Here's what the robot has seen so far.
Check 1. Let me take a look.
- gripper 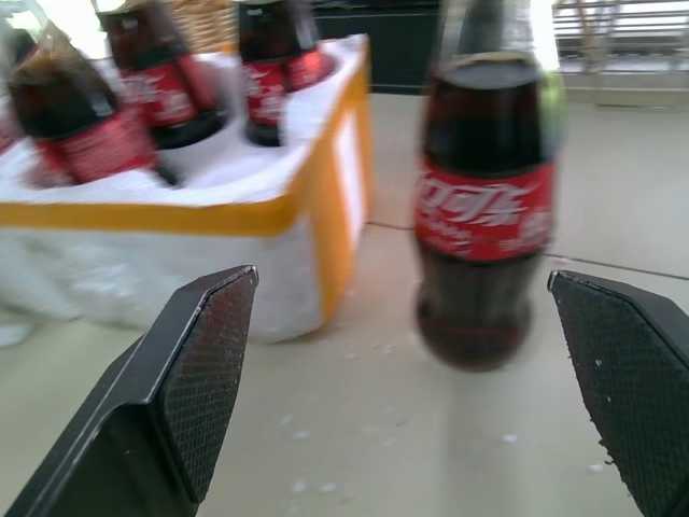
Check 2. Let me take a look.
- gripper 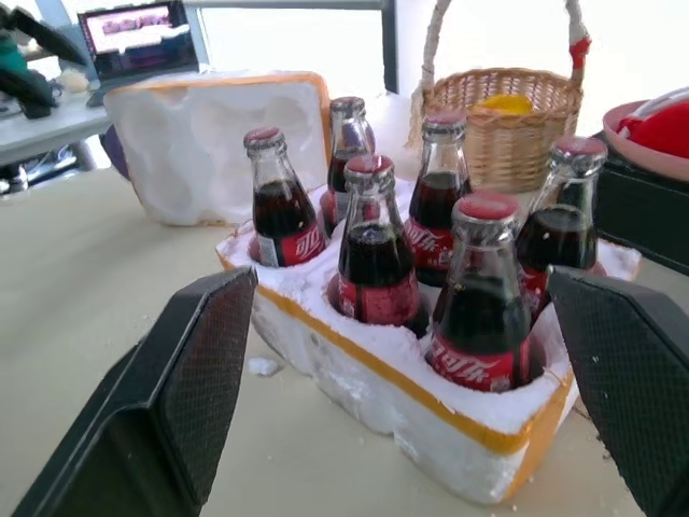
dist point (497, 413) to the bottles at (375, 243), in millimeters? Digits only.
105
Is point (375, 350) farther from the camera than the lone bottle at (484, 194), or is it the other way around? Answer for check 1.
point (375, 350)
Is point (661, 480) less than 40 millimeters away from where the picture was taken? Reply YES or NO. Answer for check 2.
NO
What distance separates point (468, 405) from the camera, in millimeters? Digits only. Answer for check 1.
203
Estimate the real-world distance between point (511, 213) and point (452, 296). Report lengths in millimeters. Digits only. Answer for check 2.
47
